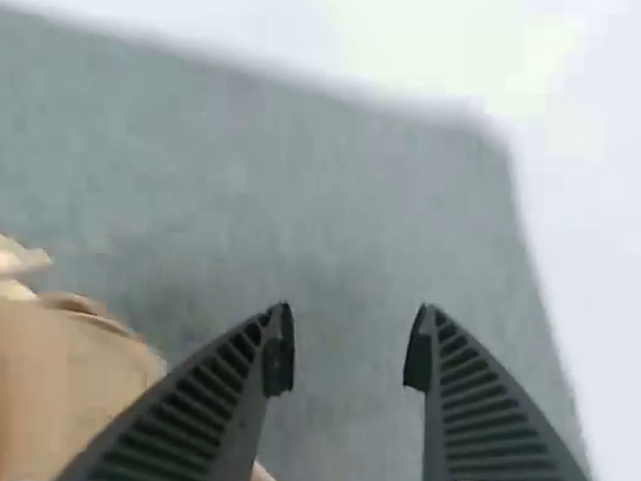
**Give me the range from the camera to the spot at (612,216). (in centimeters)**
51.6cm.

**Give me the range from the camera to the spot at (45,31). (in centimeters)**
46.8cm.

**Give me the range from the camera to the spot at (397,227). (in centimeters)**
53.3cm.

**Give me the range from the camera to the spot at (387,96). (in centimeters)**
59.4cm.

